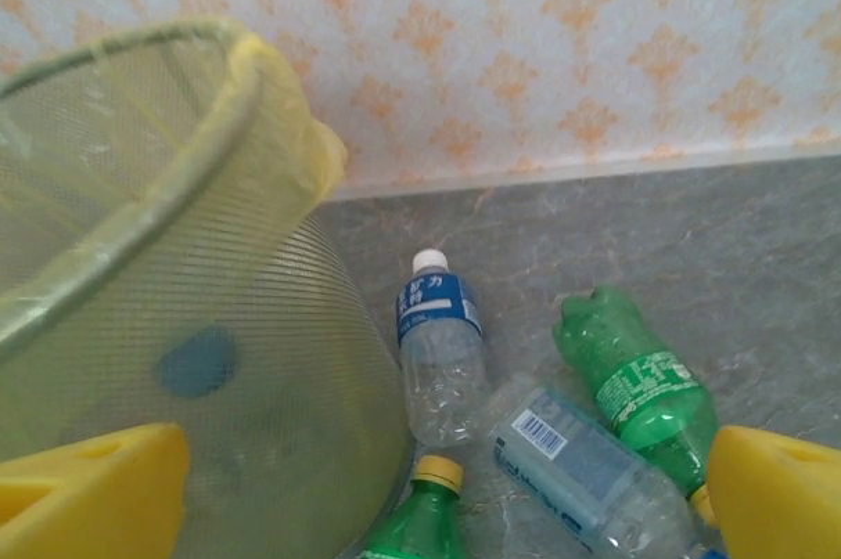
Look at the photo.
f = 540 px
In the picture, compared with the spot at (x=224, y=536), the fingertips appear higher.
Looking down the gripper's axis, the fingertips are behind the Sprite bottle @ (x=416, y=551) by 12cm.
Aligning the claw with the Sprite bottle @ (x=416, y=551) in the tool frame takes 2cm left and 21cm down.
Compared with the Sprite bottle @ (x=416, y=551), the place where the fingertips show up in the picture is higher.
